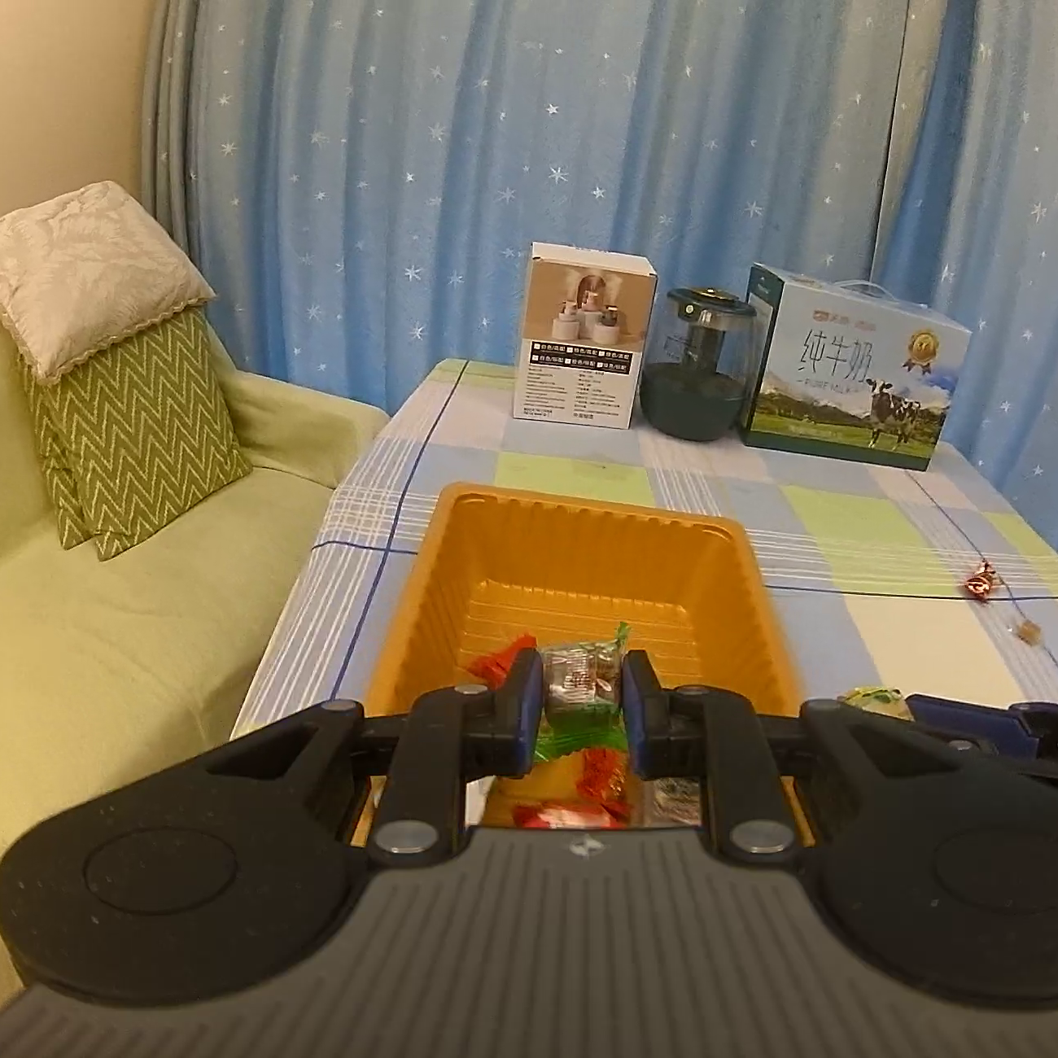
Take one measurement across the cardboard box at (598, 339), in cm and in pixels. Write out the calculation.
Real size ≈ 13.3 cm
Edge pixels: (521, 329), (643, 345)
Size in pixels = √((643 - 521)² + (345 - 329)²) = 123 px
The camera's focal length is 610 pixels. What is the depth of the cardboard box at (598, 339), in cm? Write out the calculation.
Distance from the camera = focal length × real size / size in pixels = 610 × 13.3 / 123 = 66.0 cm
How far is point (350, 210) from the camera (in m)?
1.018
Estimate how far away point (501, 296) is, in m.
1.003
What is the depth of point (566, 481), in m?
0.572
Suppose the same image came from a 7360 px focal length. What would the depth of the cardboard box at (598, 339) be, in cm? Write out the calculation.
Distance from the camera = focal length × real size / size in pixels = 7360 × 13.3 / 123 = 795.8 cm
